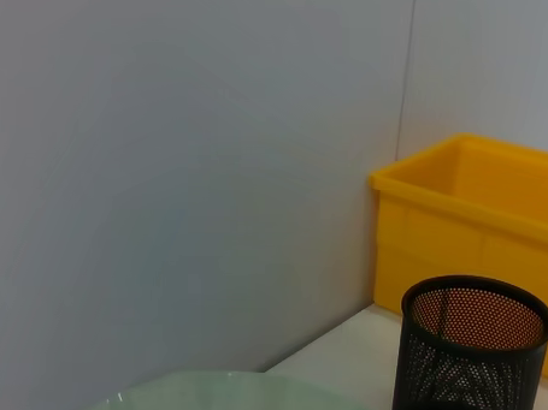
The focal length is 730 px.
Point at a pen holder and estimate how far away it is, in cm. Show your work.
Location: (470, 381)
Opposite edges: (396, 367), (534, 403)
Size in pixels = sqrt((534 - 396)^2 + (403 - 367)^2) = 143 px
Actual size ≈ 7.8 cm
Distance = focal length * actual size / size in pixels = 730 * 7.8 / 143 = 39.8 cm
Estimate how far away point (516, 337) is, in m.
0.445
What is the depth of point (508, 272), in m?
0.512
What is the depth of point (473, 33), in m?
0.597
